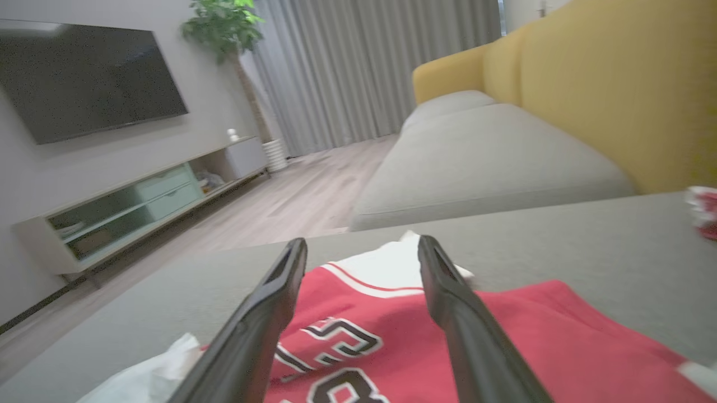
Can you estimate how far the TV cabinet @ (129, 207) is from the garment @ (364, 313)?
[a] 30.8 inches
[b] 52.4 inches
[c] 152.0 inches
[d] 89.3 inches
d
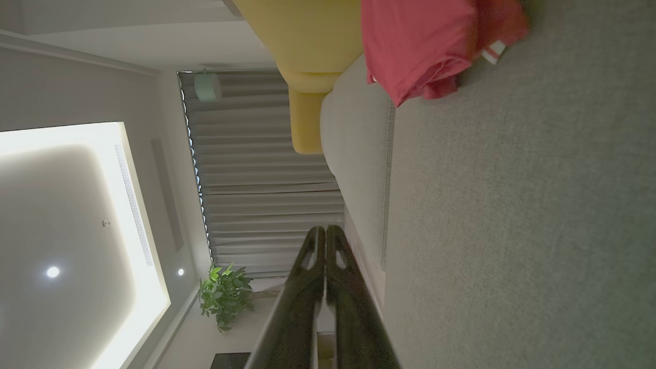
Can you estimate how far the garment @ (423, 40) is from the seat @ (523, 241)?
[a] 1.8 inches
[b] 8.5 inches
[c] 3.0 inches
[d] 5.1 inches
d
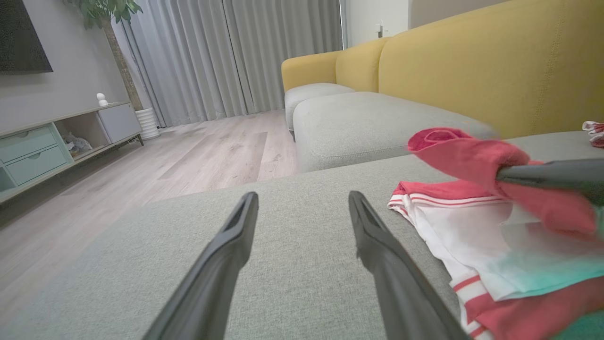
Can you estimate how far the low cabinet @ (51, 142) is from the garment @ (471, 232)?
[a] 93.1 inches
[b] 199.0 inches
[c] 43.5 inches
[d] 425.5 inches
a
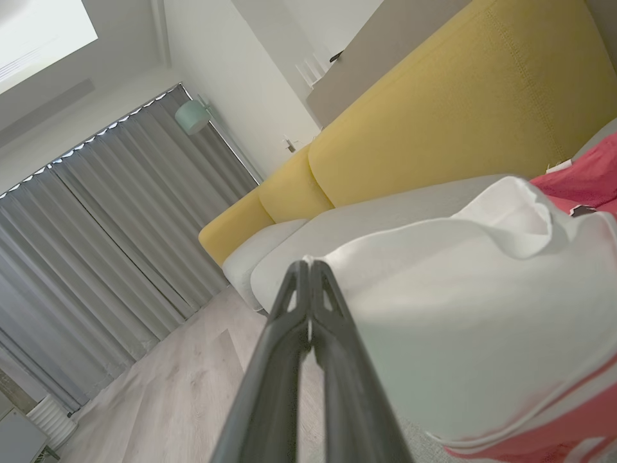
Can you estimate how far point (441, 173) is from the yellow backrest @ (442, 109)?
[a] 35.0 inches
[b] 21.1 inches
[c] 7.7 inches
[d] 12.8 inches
c
